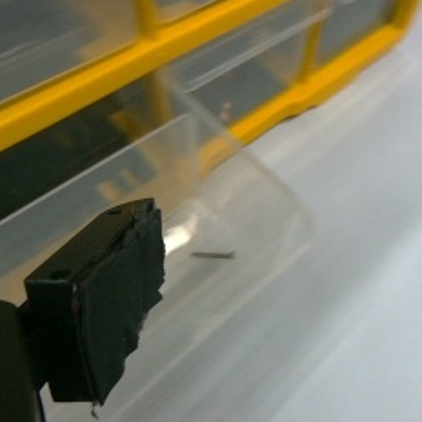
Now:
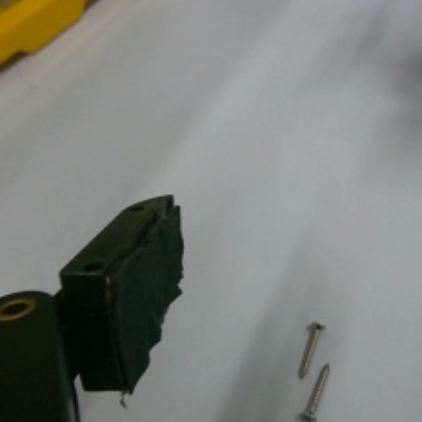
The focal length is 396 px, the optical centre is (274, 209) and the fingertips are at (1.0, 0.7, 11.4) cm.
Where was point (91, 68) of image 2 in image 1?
[358, 131]
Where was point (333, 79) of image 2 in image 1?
out of view
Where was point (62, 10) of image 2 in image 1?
[346, 77]
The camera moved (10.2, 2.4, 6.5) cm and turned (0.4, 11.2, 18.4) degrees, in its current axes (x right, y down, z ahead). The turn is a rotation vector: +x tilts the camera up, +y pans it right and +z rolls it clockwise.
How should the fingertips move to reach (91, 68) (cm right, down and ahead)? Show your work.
Same point in image 1: (358, 131)
Lens distortion: small
Without the rotation = (358, 131) rotated by (-0.4, -11.2, -18.4) degrees = (253, 125)
Parallax in x = 253 − 91 = 162 px
Pixels from centre = 253 − 274 = -21 px
Depth = (focal length × move right − pixels from centre × move ahead) ÷ parallax = (396 × 10.2 − (-21) × 6.5) ÷ 162 = (4039.2 − (-136.5)) ÷ 162 = 4175.7 ÷ 162 = 25.8 cm
Right of the camera = (x − centre x) × depth ÷ focal length = (91 − 274) × 25.8 ÷ 396 = -11.9 cm
Down from the camera = (y − centre y) × depth ÷ focal length = (68 − 209) × 25.8 ÷ 396 = -9.2 cm
Offset = (right, down, depth) − fingertips = (-11.9, -9.2, 25.8) − (1.0, 0.7, 11.4) = (-12.9, -9.9, 14.4) cm
Is that point where the fingertips would close? no
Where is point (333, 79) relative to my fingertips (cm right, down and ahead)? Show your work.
Same point in image 1: out of view, so can't triangulate
Depth by eye ≈ 28.0 cm
Right of the camera = (x − centre x) × depth ÷ focal length = (333 − 274) × 28.0 ÷ 396 = 4.2 cm
Down from the camera = (y − centre y) × depth ÷ focal length = (79 − 209) × 28.0 ÷ 396 = -9.2 cm
Offset = (right, down, depth) − fingertips = (4.2, -9.2, 28.0) − (1.0, 0.7, 11.4) = (3.2, -9.9, 16.6) cm
Is that point where the fingertips would close? no
